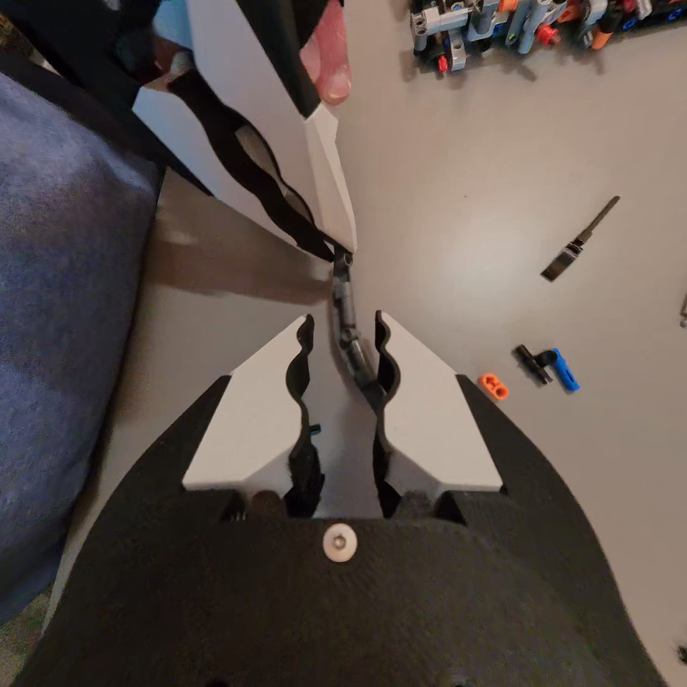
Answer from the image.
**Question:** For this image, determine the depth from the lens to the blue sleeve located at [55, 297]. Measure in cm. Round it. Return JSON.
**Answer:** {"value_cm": 14}

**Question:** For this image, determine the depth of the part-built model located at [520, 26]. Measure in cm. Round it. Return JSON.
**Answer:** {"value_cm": 17}

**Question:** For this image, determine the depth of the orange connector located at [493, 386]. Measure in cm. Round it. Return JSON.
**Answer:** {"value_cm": 16}

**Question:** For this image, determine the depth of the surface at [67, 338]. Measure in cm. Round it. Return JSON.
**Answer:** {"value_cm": 15}

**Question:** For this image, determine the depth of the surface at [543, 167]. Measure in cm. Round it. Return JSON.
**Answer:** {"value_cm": 17}

